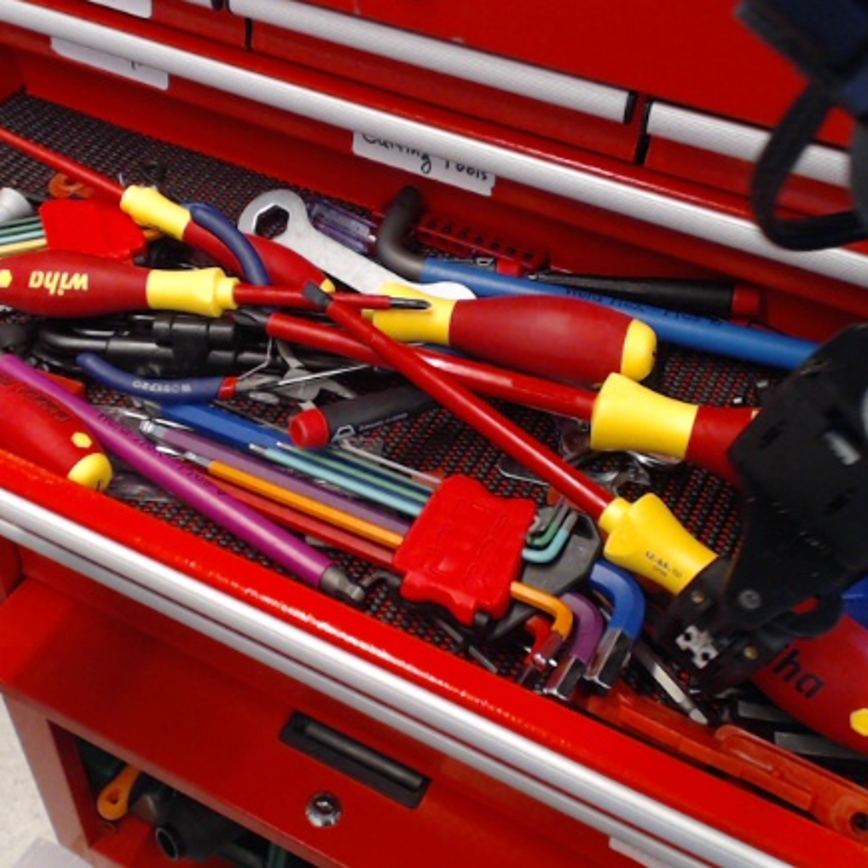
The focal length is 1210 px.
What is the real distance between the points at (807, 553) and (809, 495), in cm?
1.5
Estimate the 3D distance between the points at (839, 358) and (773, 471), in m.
0.040
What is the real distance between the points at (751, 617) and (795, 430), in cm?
5.0
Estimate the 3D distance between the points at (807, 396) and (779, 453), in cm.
2.3
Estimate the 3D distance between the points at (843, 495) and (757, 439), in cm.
2.7
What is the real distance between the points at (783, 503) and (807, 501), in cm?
0.7
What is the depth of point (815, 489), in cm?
32.2
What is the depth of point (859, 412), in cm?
30.0
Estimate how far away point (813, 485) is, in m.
0.322
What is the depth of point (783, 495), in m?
0.332
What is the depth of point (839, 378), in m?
0.302
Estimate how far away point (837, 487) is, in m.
0.316
